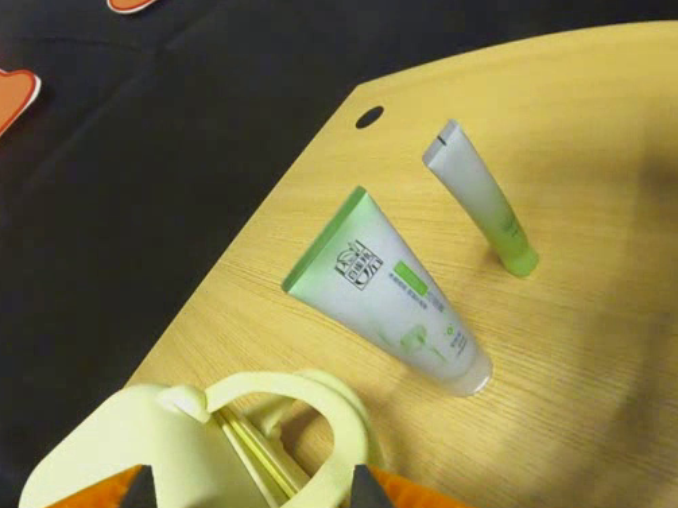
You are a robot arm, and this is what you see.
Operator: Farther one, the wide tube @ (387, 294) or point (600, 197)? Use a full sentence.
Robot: Of the wide tube @ (387, 294) and point (600, 197), the one with the larger depth is point (600, 197).
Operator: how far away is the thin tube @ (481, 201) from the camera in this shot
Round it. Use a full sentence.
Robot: The thin tube @ (481, 201) lies at roughly 23 cm from the camera.
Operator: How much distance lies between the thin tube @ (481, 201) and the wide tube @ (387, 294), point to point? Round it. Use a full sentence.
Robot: The actual distance between the thin tube @ (481, 201) and the wide tube @ (387, 294) is close to 9 cm.
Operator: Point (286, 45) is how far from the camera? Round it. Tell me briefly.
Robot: The range from the camera to point (286, 45) is 66 cm.
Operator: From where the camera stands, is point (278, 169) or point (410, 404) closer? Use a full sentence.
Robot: Out of point (278, 169) and point (410, 404), closest to the camera is point (410, 404).
